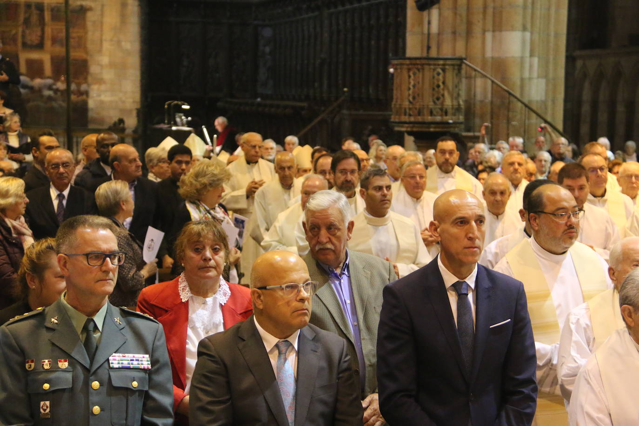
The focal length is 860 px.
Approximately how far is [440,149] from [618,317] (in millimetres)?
5513

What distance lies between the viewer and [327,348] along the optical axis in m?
3.50

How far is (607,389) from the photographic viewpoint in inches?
137

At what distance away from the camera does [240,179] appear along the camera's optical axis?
1034cm

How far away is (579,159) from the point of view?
28.2 feet

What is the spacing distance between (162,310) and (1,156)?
5.60 meters

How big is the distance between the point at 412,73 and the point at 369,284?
29.6ft

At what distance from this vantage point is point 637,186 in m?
8.27

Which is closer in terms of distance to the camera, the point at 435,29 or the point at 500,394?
the point at 500,394

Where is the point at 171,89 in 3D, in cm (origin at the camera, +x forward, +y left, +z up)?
(2589, 447, 374)

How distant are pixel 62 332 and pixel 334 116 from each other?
15152 millimetres

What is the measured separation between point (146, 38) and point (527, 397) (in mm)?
22170

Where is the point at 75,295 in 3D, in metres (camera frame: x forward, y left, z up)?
(3.37, 0.96, -0.32)

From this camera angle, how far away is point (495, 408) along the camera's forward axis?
3.52m

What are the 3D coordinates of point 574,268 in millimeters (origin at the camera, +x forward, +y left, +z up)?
(4875, -1450, -316)

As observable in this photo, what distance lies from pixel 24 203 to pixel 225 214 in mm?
1578

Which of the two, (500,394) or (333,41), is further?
(333,41)

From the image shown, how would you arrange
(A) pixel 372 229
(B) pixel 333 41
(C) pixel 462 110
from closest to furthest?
1. (A) pixel 372 229
2. (C) pixel 462 110
3. (B) pixel 333 41

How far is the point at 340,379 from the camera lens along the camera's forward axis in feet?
11.5

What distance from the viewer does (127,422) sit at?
129 inches

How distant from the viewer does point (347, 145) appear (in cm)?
1166

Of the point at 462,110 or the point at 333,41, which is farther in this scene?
the point at 333,41

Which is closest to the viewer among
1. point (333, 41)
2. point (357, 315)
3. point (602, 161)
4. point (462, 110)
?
point (357, 315)
